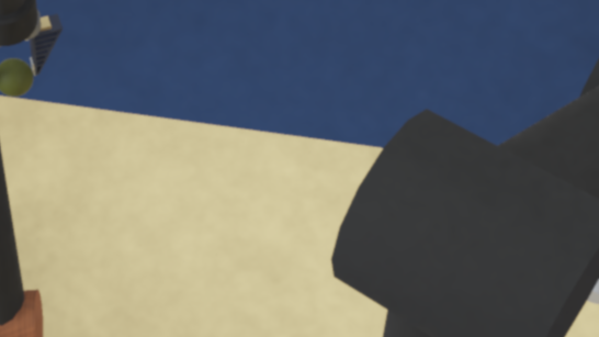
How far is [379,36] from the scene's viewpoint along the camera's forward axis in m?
2.665

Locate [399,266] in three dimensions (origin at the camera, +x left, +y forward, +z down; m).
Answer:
(-0.043, 0.487, 0.041)

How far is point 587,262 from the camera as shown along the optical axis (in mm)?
461

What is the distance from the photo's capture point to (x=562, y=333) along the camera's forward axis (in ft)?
1.696

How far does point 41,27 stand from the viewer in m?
1.196

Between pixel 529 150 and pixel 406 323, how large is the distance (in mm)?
102

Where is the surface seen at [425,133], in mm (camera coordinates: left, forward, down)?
(-55, 500, -15)

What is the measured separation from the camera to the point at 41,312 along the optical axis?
114.4 cm

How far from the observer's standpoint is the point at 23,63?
4.169 ft

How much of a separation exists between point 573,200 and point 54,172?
39.72 inches

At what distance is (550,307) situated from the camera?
1.512ft

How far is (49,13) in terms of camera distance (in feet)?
8.752

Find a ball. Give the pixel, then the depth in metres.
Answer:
[13,77], 1.258 metres
